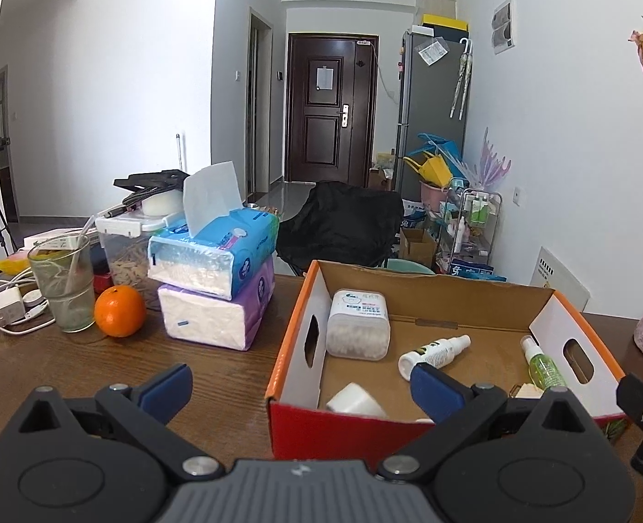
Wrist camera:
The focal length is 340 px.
Operator: Of the small white jar at (x=352, y=402) and point (x=521, y=115), which has the smaller depth?
Robot: The small white jar at (x=352, y=402)
Operator: Are the camera and the green spray bottle at (x=540, y=366) separated by more than 60 cm? Return a boolean.
Robot: False
Operator: How far does the white spray bottle at (x=435, y=350) lie from the point of view of this shot in cm?
Robot: 32.9 cm
Operator: What's the z-distance of point (x=379, y=204) from the camera in cm?
Robot: 158.9 cm
Operator: Any idea how far the green spray bottle at (x=540, y=366) is from point (x=521, y=115) in cm?
Robot: 172.1 cm
